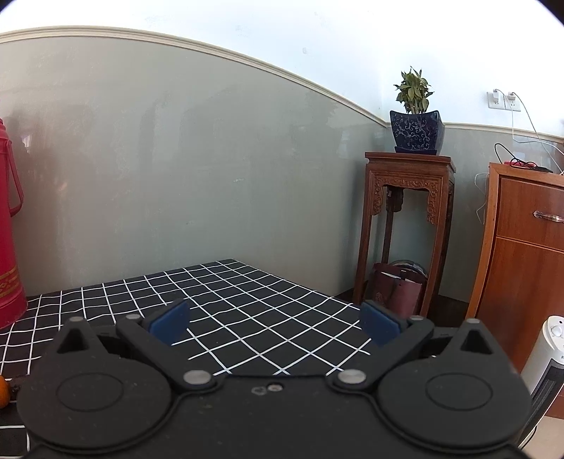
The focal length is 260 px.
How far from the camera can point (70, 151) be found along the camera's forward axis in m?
0.357

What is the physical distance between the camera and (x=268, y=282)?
49.3cm

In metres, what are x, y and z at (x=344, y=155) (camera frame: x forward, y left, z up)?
(0.933, -0.259, 0.319)

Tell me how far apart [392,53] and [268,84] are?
0.979 metres

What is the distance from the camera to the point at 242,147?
2.056ft

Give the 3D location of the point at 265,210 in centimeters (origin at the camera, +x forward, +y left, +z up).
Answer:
(71.0, 3.0, 7.9)

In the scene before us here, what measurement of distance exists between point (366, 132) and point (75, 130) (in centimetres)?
106.1

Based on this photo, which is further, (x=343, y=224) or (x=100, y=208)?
(x=343, y=224)

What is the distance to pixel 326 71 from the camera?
2.703 ft

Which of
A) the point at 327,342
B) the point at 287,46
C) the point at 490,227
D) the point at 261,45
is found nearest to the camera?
the point at 327,342

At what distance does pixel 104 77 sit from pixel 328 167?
73.2 centimetres

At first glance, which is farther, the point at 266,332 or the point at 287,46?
the point at 287,46

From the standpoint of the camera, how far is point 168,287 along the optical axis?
44.4 cm

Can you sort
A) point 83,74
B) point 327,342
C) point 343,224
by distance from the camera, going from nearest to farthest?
point 327,342
point 83,74
point 343,224

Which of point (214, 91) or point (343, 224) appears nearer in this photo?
point (214, 91)

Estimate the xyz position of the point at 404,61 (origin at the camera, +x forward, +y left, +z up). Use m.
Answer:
(1.035, -0.683, 0.947)

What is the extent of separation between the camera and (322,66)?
0.805 metres

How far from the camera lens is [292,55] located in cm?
70.3

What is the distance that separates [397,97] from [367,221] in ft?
1.698

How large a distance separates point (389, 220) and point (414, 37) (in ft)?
3.475

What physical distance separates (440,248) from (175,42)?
0.930 m

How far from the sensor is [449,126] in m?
0.923

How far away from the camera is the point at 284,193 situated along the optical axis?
2.458ft
